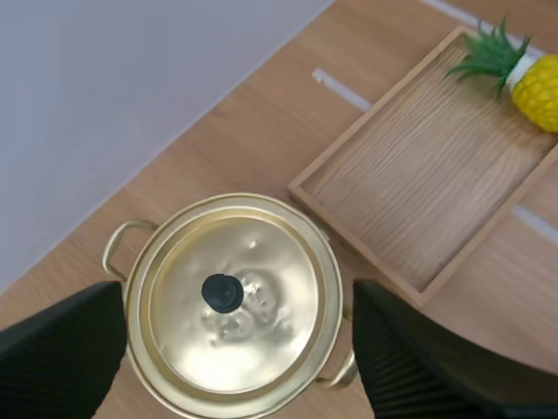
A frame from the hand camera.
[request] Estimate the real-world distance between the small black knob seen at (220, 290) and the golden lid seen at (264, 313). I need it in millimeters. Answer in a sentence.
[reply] It comes to 39mm.
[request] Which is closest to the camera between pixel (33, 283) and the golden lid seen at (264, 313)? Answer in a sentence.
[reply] The golden lid seen at (264, 313) is closer.
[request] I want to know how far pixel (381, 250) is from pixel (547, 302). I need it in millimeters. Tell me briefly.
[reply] ~141mm
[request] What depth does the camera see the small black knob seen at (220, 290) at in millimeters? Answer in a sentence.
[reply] Its depth is about 281mm.
